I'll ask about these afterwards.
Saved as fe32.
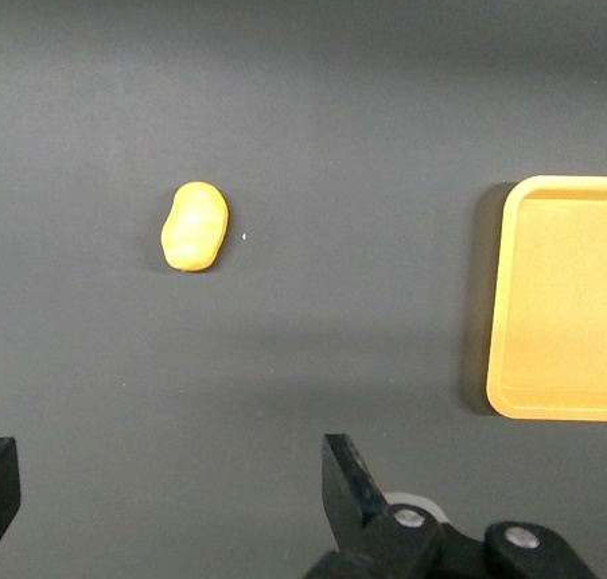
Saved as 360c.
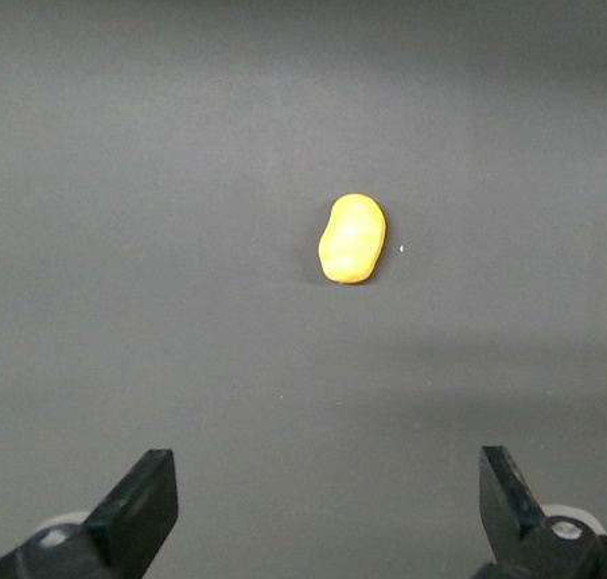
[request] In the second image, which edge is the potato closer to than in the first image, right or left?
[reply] Right.
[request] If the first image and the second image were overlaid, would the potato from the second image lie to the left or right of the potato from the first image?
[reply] Right.
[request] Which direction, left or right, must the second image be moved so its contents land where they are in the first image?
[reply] Left.
